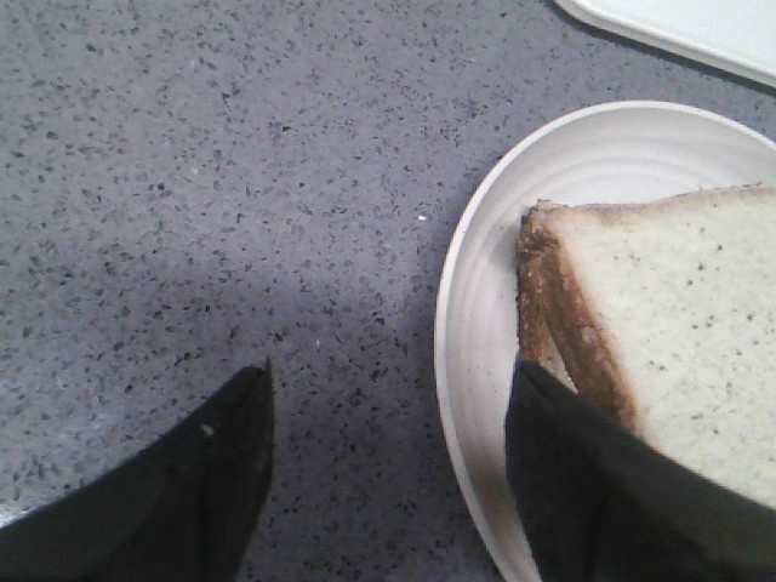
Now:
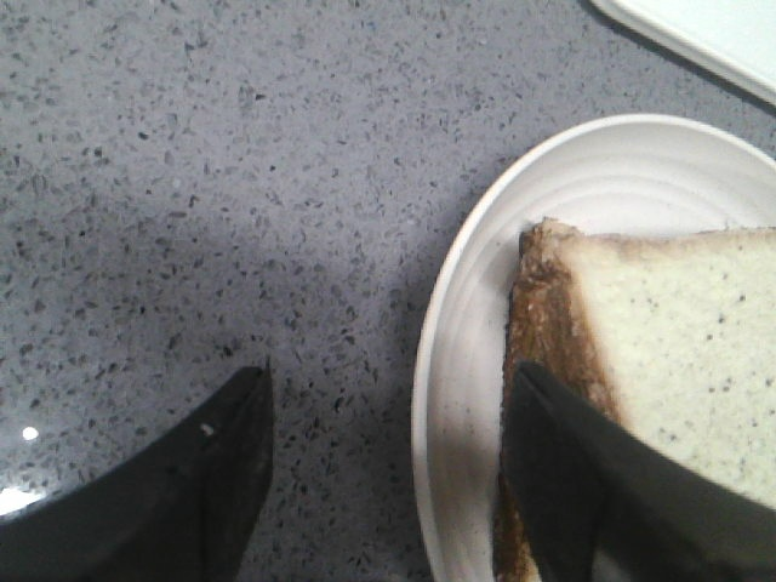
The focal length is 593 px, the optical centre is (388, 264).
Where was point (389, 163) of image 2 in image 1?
[400, 170]
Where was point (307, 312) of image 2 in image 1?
[341, 300]
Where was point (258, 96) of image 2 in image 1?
[285, 128]
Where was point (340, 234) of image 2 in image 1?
[363, 234]
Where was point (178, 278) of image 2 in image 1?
[234, 280]
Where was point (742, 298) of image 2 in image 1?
[720, 248]
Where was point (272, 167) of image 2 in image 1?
[301, 184]
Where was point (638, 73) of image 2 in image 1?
[619, 68]
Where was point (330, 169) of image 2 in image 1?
[350, 180]
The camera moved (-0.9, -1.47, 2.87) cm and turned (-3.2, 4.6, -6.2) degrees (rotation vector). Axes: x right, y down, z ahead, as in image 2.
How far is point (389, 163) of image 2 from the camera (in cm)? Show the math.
Same point in image 1: (400, 170)
Lens distortion: small
Without the rotation = (400, 170) rotated by (3.2, -4.6, 6.2) degrees = (364, 135)
Parallax in y = 135 - 163 = -28 px
Pixels from centre = 135 - 264 = -129 px
Depth = (focal length · move down - pixels from centre · move ahead) / parallax = (593 · (-1.47) - (-129) · 2.87) / (-28) = (-871.71 - (-370.23)) / (-28) = -501.48 / (-28) = 17.9 cm
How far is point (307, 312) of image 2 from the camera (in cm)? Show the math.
Same point in image 1: (341, 300)
Lens distortion: small
Without the rotation = (341, 300) rotated by (3.2, -4.6, 6.2) degrees = (291, 259)
Parallax in y = 259 - 312 = -53 px
Pixels from centre = 259 - 264 = -5 px
Depth = (focal length · move down - pixels from centre · move ahead) / parallax = (593 · (-1.47) - (-5) · 2.87) / (-53) = (-871.71 - (-14.35)) / (-53) = -857.36 / (-53) = 16.2 cm
